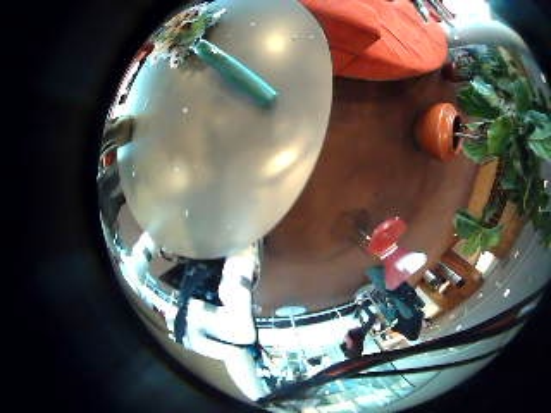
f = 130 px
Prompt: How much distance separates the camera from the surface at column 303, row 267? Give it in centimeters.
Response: Roughly 145.1 centimeters.

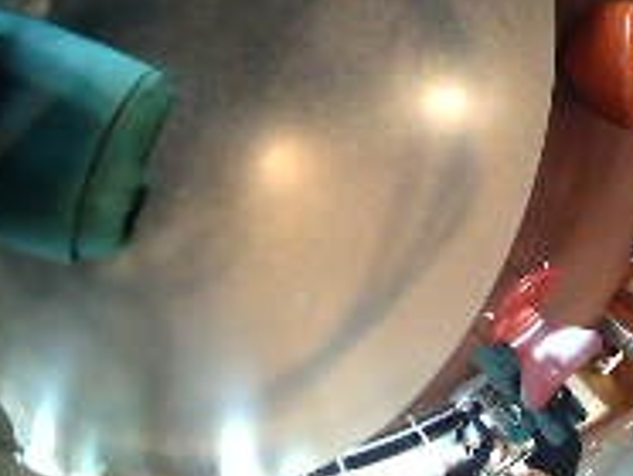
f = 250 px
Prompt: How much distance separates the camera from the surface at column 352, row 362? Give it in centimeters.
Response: Roughly 9.9 centimeters.

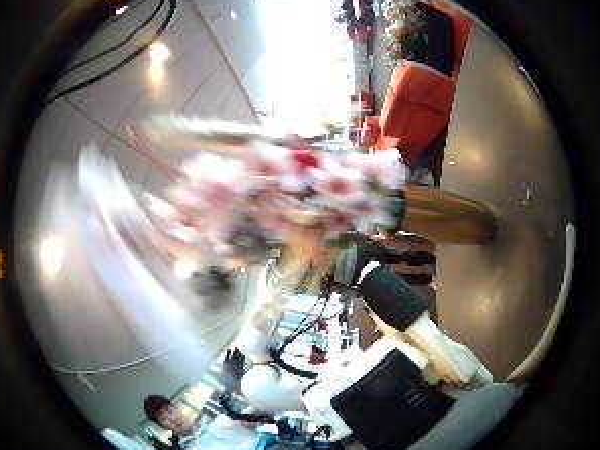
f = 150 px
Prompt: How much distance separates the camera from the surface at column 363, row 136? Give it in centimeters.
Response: Roughly 202.2 centimeters.

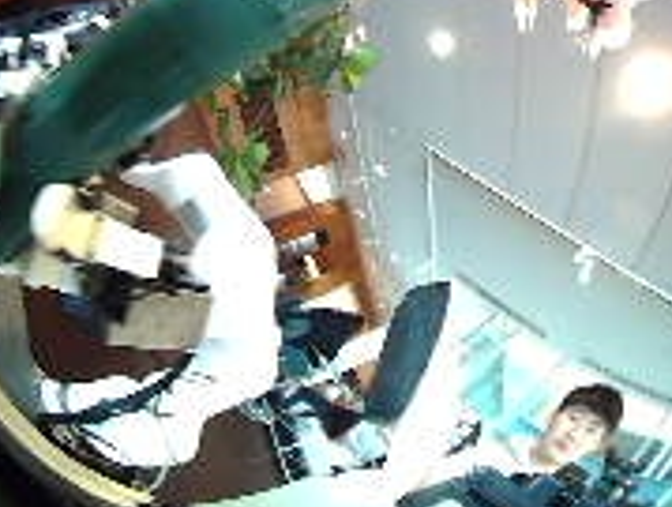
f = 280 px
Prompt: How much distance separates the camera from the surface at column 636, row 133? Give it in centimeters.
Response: Roughly 84.9 centimeters.

